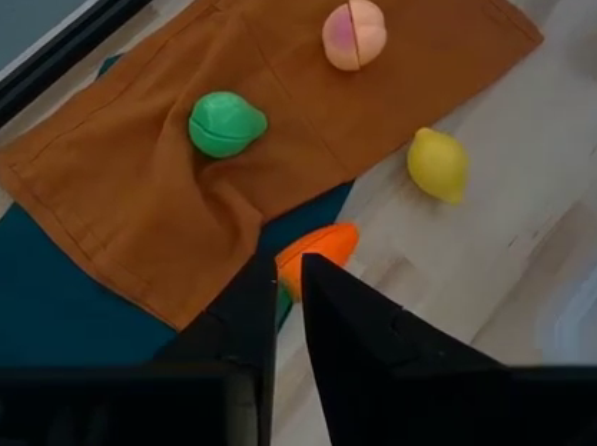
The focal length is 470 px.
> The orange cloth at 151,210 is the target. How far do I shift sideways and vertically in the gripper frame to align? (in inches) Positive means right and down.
-3.2, 2.7
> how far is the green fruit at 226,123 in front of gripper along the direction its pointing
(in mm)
243
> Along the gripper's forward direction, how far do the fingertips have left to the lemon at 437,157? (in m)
0.243
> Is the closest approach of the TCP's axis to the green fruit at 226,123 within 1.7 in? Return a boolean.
True
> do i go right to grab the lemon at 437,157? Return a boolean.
True
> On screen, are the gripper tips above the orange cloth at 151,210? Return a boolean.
False
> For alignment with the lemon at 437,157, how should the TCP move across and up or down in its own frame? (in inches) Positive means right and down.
5.2, 1.4
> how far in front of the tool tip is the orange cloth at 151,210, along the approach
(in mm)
220
